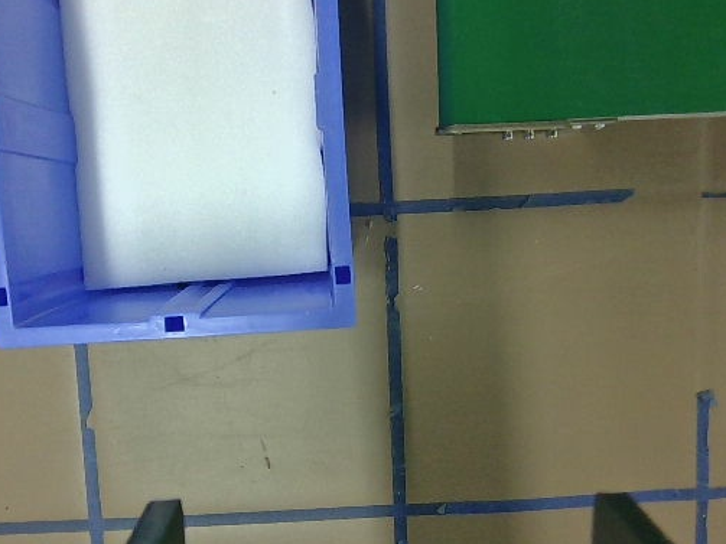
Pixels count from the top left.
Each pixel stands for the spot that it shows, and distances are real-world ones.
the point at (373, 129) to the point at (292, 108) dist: 3 inches
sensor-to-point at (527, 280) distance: 20 inches
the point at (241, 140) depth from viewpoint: 18 inches
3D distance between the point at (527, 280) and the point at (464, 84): 6 inches
